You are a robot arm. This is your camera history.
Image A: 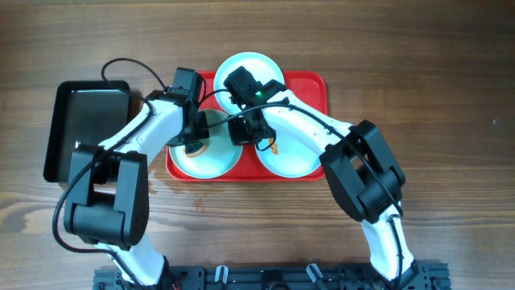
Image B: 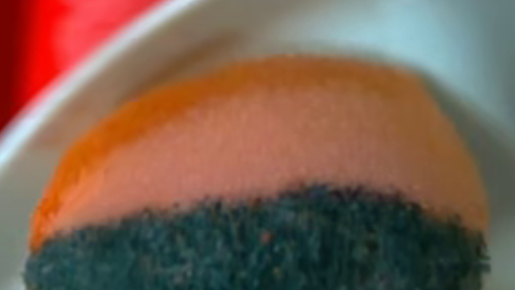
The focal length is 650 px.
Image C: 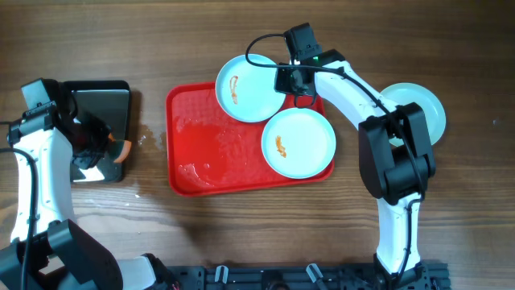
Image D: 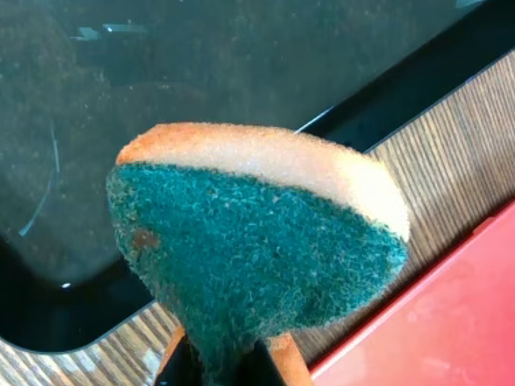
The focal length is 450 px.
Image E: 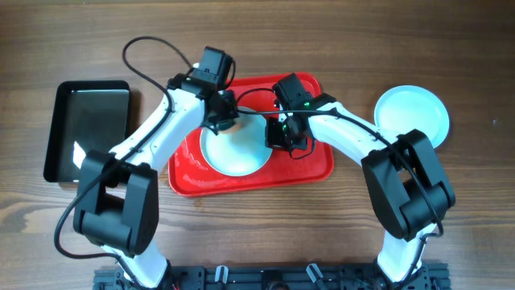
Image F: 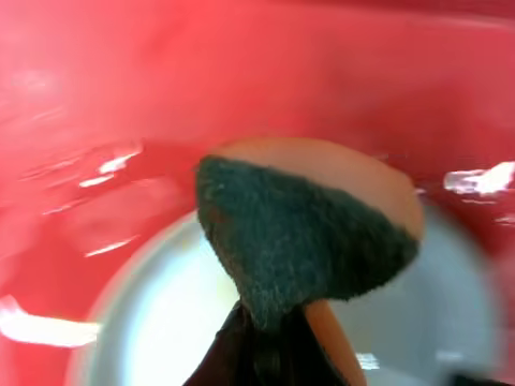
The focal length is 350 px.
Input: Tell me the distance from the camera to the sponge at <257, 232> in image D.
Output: The distance between the lens and the sponge at <257, 232> in image D is 74 millimetres.
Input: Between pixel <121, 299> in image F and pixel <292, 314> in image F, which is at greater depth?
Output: Between pixel <292, 314> in image F and pixel <121, 299> in image F, the one that lies farther from the camera is pixel <121, 299> in image F.
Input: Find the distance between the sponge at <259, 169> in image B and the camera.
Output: The image puts the sponge at <259, 169> in image B at a depth of 76 millimetres.
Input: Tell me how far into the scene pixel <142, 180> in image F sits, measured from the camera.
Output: Pixel <142, 180> in image F is at a depth of 145 millimetres.
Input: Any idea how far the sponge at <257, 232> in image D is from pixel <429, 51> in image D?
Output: Measured in 3D, the distance from the sponge at <257, 232> in image D to pixel <429, 51> in image D is 159 millimetres.
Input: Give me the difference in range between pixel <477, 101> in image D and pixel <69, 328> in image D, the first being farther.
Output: The distance from the camera to pixel <477, 101> in image D exceeds that to pixel <69, 328> in image D by 59 millimetres.
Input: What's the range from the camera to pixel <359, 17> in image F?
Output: Relative to the camera, pixel <359, 17> in image F sits at a depth of 143 millimetres.
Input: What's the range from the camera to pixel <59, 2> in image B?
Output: The depth of pixel <59, 2> in image B is 90 millimetres.
